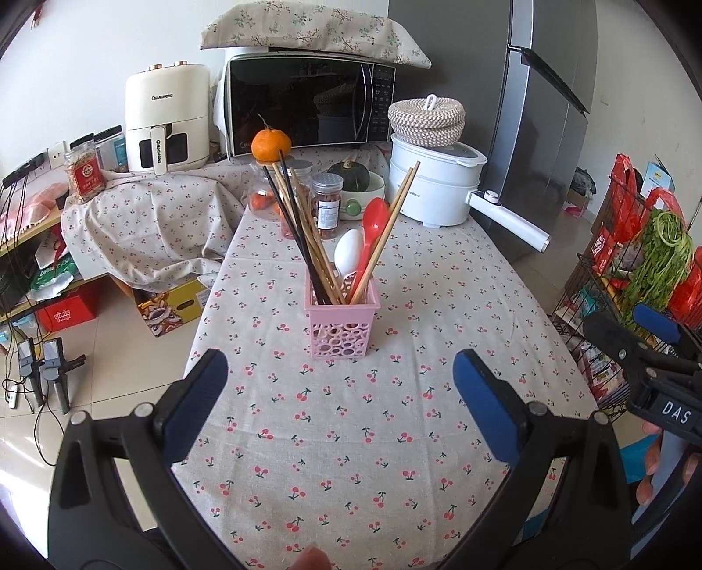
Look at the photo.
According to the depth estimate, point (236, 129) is 20.4 inches from the camera.
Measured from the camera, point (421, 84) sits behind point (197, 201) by 5.2 inches.
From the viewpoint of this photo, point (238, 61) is 16.2 inches away.
